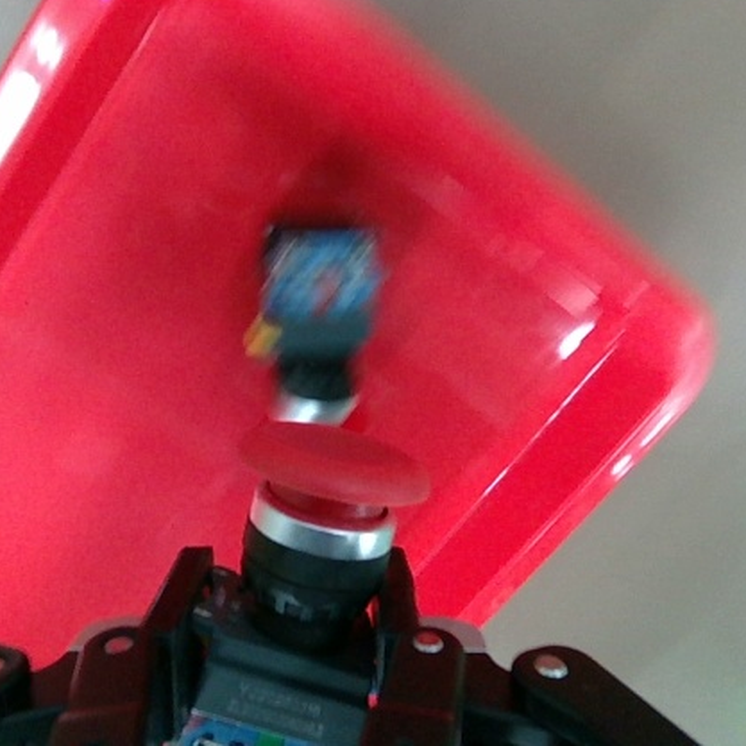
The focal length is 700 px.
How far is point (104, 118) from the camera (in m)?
0.21
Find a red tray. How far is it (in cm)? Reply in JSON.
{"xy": [24, 335], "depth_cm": 23.1}
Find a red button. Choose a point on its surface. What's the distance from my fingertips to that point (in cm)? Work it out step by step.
Where the fingertips would meet: pixel (289, 586), depth ≈ 16.4 cm
Red button: pixel (328, 487), depth ≈ 13.0 cm
Forward = object depth - fingertip depth = 13.0 - 16.4 = -3.4 cm
Right of the fingertips ≈ 0.9 cm
Down from the fingertips ≈ -3.2 cm
Distance = √(forward² + right² + down²) = √((-3.4)² + 0.9² + (-3.2)²) = 4.8 cm
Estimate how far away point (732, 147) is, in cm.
26.2
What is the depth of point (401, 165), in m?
0.23
